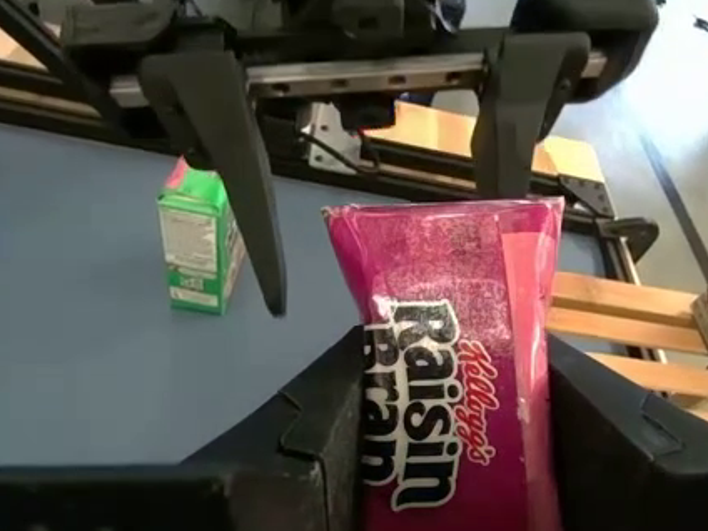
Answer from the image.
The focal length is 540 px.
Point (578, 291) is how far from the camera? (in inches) 11.6 in.
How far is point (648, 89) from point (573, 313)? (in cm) 280.3 cm.
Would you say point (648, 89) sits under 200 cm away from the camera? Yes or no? No.
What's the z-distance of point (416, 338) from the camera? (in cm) 8.6 cm.
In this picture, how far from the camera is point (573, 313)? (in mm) 286 mm.
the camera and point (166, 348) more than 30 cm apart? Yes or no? Yes.
